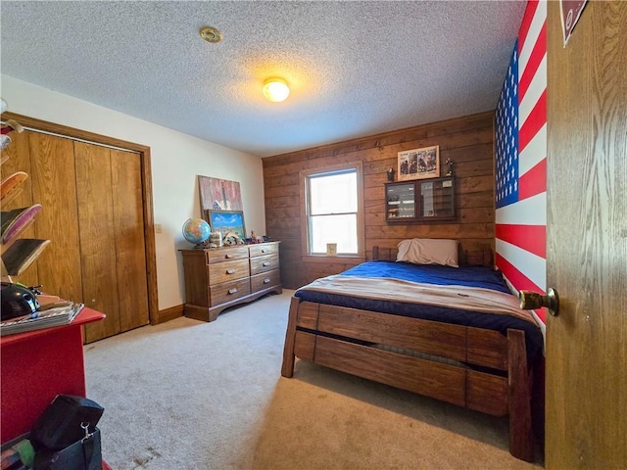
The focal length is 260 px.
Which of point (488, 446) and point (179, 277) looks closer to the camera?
point (488, 446)

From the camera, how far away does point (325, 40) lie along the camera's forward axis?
1.75m

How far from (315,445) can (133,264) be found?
2674mm

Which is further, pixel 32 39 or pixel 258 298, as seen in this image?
pixel 258 298

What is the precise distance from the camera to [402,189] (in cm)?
342

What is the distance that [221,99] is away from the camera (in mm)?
2506

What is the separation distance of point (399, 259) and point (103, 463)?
297cm

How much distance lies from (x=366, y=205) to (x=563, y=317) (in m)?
3.19

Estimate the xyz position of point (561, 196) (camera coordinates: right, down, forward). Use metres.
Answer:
(0.58, -0.09, 0.61)

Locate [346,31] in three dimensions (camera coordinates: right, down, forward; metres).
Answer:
(0.21, -1.30, 1.67)

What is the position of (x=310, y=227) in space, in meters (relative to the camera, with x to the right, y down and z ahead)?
(-0.06, -0.12, 4.25)

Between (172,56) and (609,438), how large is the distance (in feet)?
8.54

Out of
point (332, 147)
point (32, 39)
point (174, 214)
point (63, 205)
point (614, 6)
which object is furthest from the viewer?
point (332, 147)

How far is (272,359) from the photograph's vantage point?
2.13 metres

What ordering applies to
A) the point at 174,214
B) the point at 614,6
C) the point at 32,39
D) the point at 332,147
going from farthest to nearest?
the point at 332,147 > the point at 174,214 > the point at 32,39 > the point at 614,6

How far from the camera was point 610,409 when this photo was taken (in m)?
0.41

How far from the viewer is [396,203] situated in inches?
137

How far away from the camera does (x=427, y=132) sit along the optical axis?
3277 millimetres

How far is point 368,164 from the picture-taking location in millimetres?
3672

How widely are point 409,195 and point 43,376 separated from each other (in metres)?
3.44

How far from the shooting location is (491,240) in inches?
118

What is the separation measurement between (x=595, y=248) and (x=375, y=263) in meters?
2.65

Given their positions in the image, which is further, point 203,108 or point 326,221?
point 326,221
